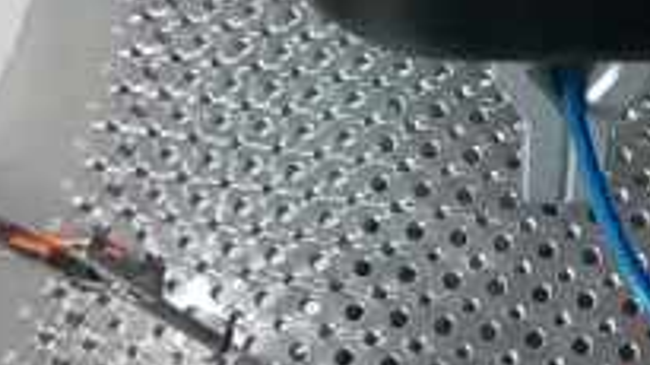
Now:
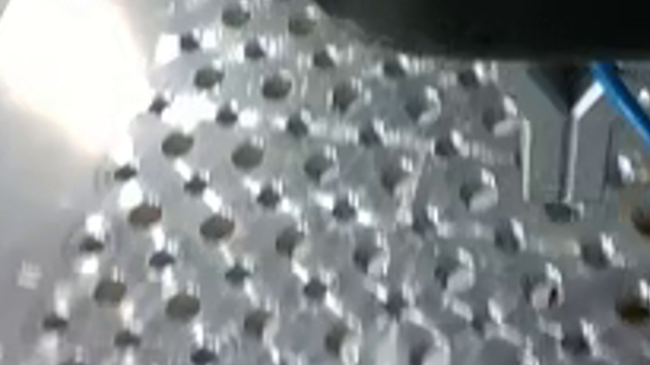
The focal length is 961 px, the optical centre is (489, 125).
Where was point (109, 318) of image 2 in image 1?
out of view
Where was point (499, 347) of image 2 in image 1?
out of view
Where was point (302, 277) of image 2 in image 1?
out of view
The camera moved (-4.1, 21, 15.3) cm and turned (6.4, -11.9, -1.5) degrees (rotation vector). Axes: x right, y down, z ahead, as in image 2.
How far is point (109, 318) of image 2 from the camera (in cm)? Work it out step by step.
Match in image 1: out of view, so can't triangulate
Depth ≈ 22.4 cm
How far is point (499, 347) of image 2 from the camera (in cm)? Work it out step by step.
Match in image 1: out of view, so can't triangulate
Depth ≈ 20.2 cm
